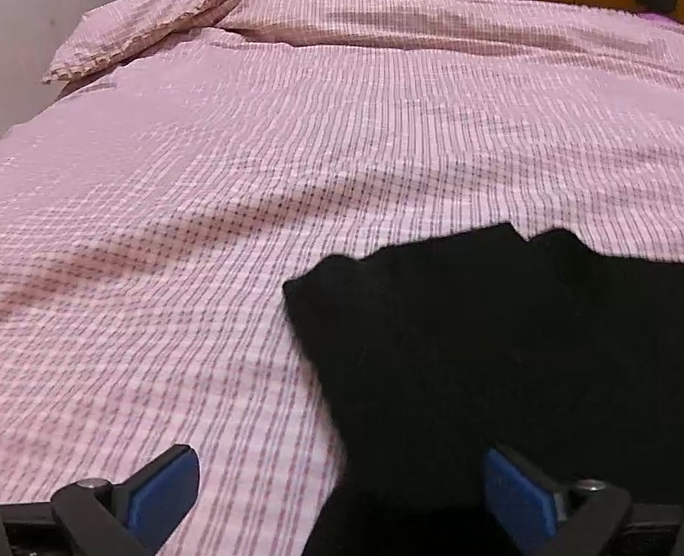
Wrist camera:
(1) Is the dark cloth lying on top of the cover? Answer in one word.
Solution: Yes
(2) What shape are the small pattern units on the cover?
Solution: Small squares
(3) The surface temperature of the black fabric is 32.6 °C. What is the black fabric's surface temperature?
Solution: 32.6 °C
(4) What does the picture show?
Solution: A black piece of fabric lies on a pink checked cover, with two gripper fingertips with blue pads at the bottom edge.
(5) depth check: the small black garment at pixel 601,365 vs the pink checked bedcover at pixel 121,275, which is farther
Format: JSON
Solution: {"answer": "pink checked bedcover"}
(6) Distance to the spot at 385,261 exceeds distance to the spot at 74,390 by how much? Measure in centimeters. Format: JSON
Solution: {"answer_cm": 6.5}
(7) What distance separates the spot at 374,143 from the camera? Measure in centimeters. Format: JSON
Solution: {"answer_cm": 46.6}
